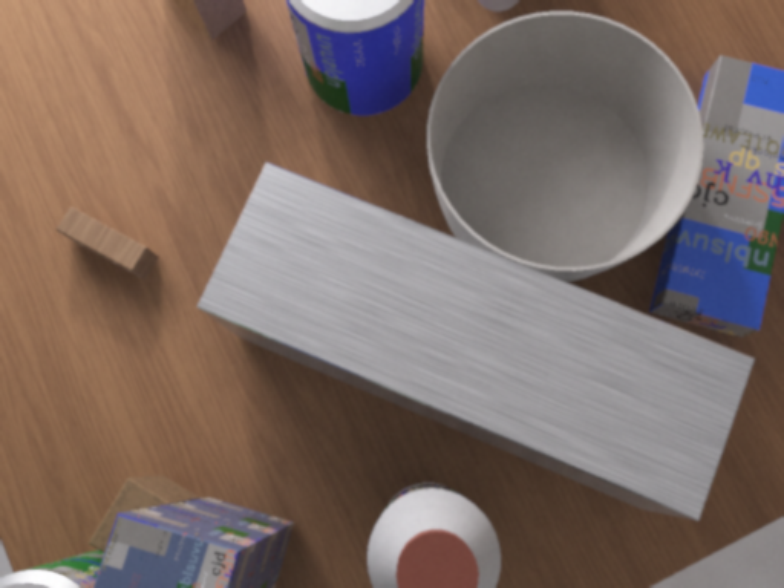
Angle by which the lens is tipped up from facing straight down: 12°
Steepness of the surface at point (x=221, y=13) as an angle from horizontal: 90°
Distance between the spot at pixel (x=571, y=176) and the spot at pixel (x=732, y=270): 0.106 m
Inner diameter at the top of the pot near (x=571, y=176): 0.139 m
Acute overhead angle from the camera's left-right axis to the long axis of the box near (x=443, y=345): 23°
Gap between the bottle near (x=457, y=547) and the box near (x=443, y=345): 0.031 m
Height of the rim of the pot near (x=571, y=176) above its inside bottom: 0.069 m
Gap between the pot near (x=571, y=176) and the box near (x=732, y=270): 0.013 m
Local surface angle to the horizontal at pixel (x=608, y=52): 84°
